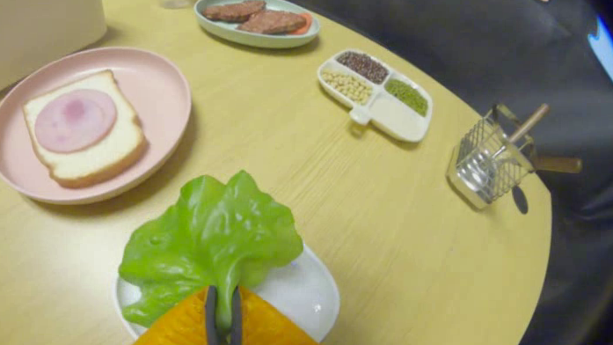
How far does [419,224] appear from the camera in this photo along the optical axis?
286 millimetres

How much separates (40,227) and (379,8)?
701mm

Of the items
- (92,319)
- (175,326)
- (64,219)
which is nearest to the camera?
(175,326)

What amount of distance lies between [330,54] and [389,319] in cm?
40.9

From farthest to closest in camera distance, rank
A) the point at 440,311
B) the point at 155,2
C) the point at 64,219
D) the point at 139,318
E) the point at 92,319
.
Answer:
the point at 155,2
the point at 440,311
the point at 64,219
the point at 92,319
the point at 139,318

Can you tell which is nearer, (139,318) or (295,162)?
(139,318)

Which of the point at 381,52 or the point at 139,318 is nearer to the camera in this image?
the point at 139,318

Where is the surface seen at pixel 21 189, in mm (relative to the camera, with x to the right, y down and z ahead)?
(-204, 14, 133)

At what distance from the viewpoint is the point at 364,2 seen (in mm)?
523

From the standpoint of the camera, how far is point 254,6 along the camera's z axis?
42.3cm

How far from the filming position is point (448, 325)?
0.23 m

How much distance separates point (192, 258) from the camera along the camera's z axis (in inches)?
5.31

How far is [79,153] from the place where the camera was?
177 mm

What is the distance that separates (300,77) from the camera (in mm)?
360

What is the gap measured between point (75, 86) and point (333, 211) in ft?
0.96

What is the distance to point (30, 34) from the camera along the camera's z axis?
171mm

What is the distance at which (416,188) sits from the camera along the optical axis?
12.28 inches

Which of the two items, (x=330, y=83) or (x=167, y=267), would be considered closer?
(x=167, y=267)

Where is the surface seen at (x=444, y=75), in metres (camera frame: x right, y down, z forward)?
(0.313, -0.232, 0.539)

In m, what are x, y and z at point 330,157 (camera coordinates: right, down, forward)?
(0.025, -0.018, 0.298)

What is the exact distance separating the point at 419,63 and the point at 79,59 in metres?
0.62

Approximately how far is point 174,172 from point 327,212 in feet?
0.46

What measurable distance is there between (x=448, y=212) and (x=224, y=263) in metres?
0.28
